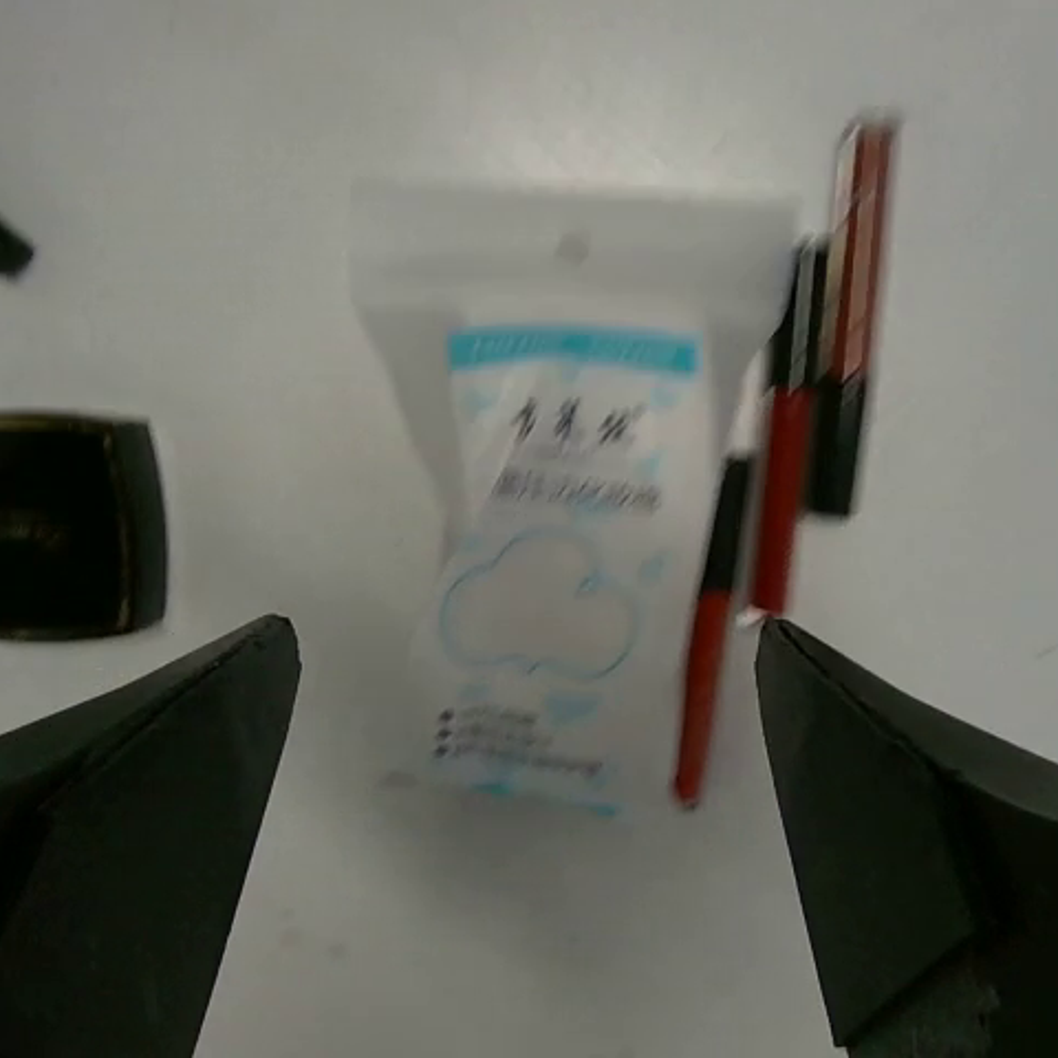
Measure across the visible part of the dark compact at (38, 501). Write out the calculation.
Physical span: about 6.5 cm
Edges: (38, 413), (38, 638)
Apparent span = 638 - 413 = 225 px
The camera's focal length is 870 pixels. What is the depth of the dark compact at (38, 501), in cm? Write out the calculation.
Distance from the camera = focal length * physical span / apparent span = 870 * 6.5 / 225 = 25.1 cm
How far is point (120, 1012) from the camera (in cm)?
9.1
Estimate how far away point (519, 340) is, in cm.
20.4
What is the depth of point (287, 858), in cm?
27.1
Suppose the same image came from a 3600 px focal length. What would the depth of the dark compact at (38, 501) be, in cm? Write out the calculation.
Distance from the camera = focal length * physical span / apparent span = 3600 * 6.5 / 225 = 104.0 cm
